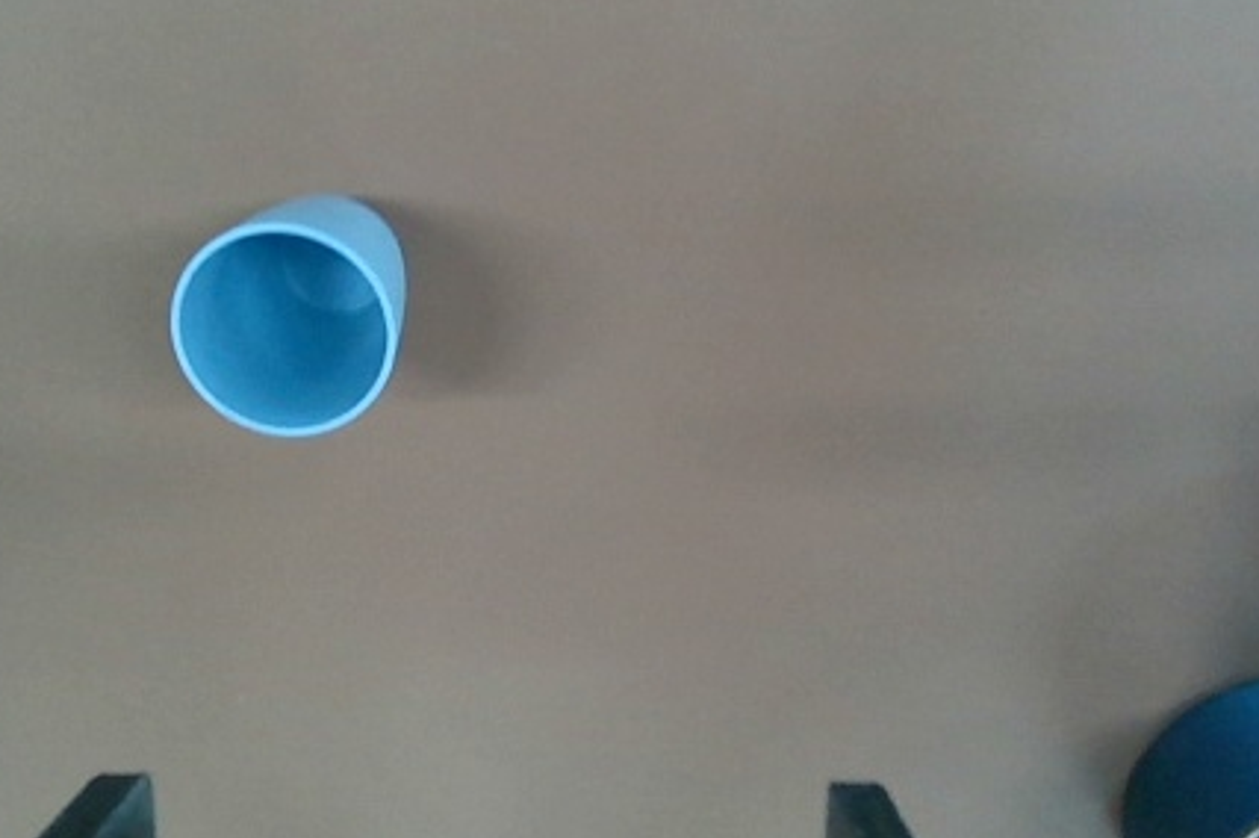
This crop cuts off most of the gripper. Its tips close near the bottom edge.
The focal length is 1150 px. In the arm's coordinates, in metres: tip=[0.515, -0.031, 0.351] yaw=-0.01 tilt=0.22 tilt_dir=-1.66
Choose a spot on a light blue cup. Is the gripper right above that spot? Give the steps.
Light blue cup: at (290, 302)
Where the gripper would land: (555, 262)
Error right in the picture ≈ -0.115 m
Error up in the picture ≈ -0.013 m
Picture right, in the arm's axes = (cos(yaw), sin(yaw)) = (cos(-0.01), sin(-0.01)) = (1.000, -0.010)
Picture up, in the arm's axes = (-sin(yaw), cos(yaw)) = (0.010, 1.000)
Move = error right × picture right + error up × picture up = -0.115 × (1.000, -0.010) + (-0.013) × (0.010, 1.000) = (-0.115, -0.012) m
Target = tip + move = (0.515, -0.031) + (-0.115, -0.012) = (0.400, -0.043) m
Distance to move = √((-0.115)² + (-0.012)²) = 0.116 m
Lined up (within 0.02 m)? 0.116 ≥ 0.02, so no
